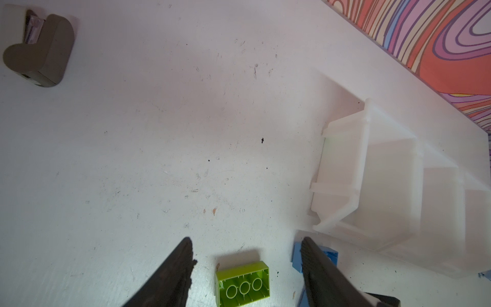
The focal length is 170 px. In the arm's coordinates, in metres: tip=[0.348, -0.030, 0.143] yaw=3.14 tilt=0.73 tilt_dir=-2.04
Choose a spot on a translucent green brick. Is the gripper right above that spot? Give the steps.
Translucent green brick: at (241, 283)
Going straight down, the gripper lands at: (205, 212)
Offset right in the image ≈ 0.041 m
Offset up in the image ≈ -0.075 m
Image right, in the arm's axes = (cos(yaw), sin(yaw)) = (cos(3.14), sin(3.14)) = (-1.000, 0.002)
Image up, in the arm's axes = (-sin(yaw), cos(yaw)) = (-0.002, -1.000)
Move = offset right * image right + offset up * image up = 0.041 * (-1.000, 0.002) + (-0.075) * (-0.002, -1.000) = (-0.041, 0.075) m
Goal = tip + move = (0.348, -0.030) + (-0.041, 0.075) = (0.307, 0.045) m
Distance to move = sqrt((-0.041)^2 + 0.075^2) = 0.085 m
Lined up (within 0.02 m)? 0.085 >= 0.02, so no
